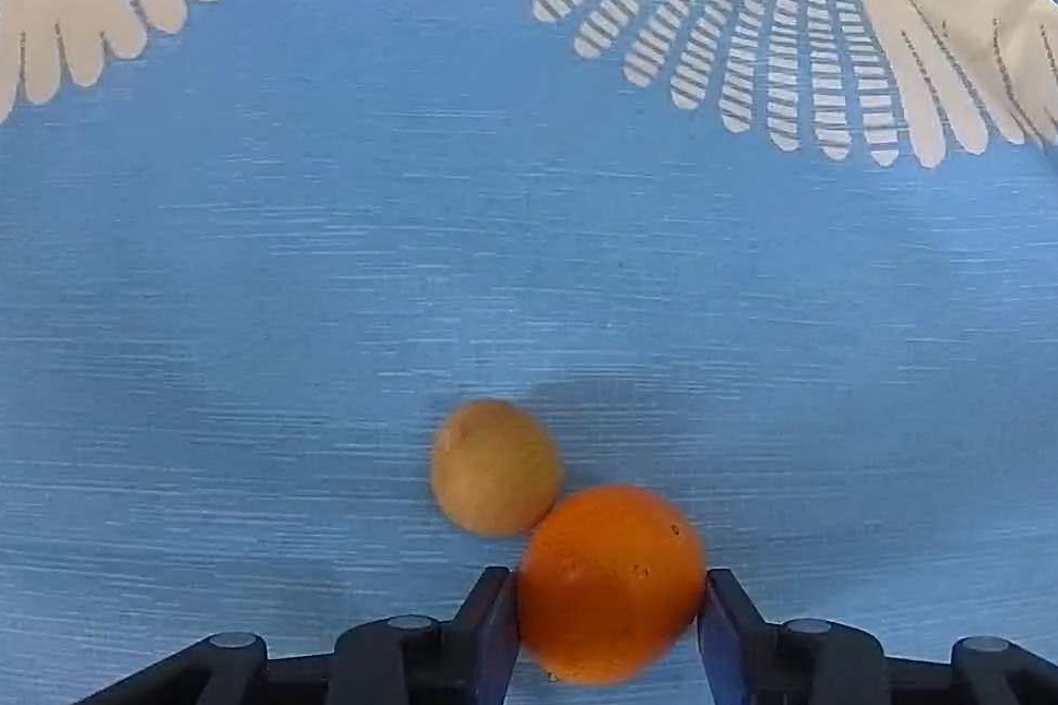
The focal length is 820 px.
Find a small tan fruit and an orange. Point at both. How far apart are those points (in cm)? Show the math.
Small tan fruit: at (497, 466), depth ~ 15.9 cm
Orange: at (611, 583), depth ~ 13.4 cm
Gap across the image ~ 2.9 cm
Depth gap = 15.9 - 13.4 = 2.5 cm
Straight-line distance = sqrt(gap across the image**2 + depth gap**2) = sqrt(2.9**2 + 2.5**2) = 3.8 cm
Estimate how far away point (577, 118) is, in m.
0.206
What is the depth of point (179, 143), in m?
0.181
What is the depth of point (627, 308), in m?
0.193
